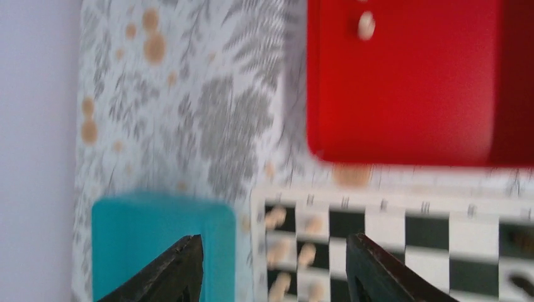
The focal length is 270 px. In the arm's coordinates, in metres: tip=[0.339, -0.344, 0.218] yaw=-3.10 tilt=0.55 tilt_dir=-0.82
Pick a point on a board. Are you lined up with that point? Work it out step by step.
Board: pixel (444, 232)
Where the gripper would land: (347, 177)
Error right in the image ≈ 0.088 m
Error up in the image ≈ -0.049 m
Image right, in the arm's axes = (cos(yaw), sin(yaw)) = (cos(-3.10), sin(-3.10)) = (-0.999, -0.042)
Image up, in the arm's axes = (-sin(yaw), cos(yaw)) = (0.042, -0.999)
Move = error right * image right + error up * image up = 0.088 * (-0.999, -0.042) + (-0.049) * (0.042, -0.999) = (-0.090, 0.045) m
Goal = tip + move = (0.339, -0.344) + (-0.090, 0.045) = (0.249, -0.299) m
Length of the move = sqrt((-0.090)^2 + 0.045^2) = 0.101 m
Lined up (within 0.02 m)? 0.101 >= 0.02, so no
